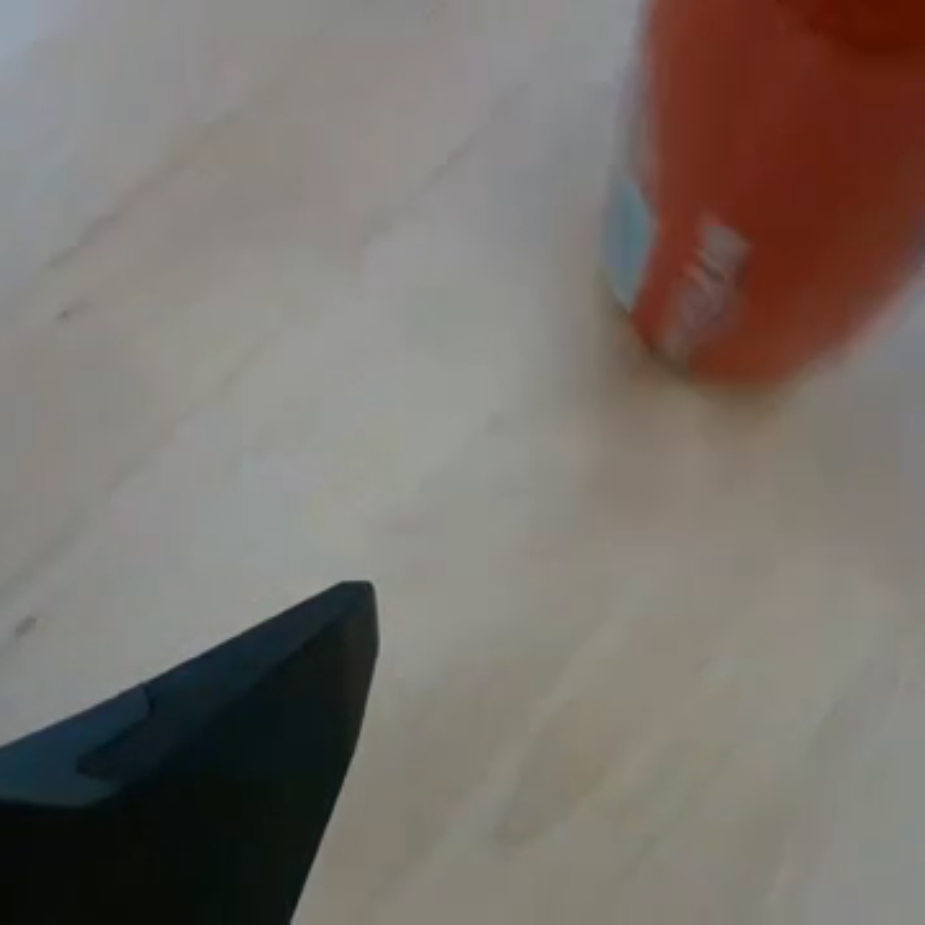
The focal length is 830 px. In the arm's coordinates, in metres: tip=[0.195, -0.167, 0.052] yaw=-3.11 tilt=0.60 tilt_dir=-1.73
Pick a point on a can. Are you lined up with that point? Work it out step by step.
Can: pixel (828, 181)
Going straight down, the gripper lands at: (586, 638)
Error right in the image ≈ 0.021 m
Error up in the image ≈ 0.055 m
Image right, in the arm's axes = (cos(yaw), sin(yaw)) = (cos(-3.11), sin(-3.11)) = (-1.000, -0.032)
Image up, in the arm's axes = (-sin(yaw), cos(yaw)) = (0.032, -1.000)
Move = error right × image right + error up × image up = 0.021 × (-1.000, -0.032) + 0.055 × (0.032, -1.000) = (-0.019, -0.056) m
Target = tip + move = (0.195, -0.167) + (-0.019, -0.056) = (0.176, -0.223) m
Length of the move = √((-0.019)² + (-0.056)²) = 0.059 m
Lined up (within 0.02 m)? 0.059 ≥ 0.02, so no
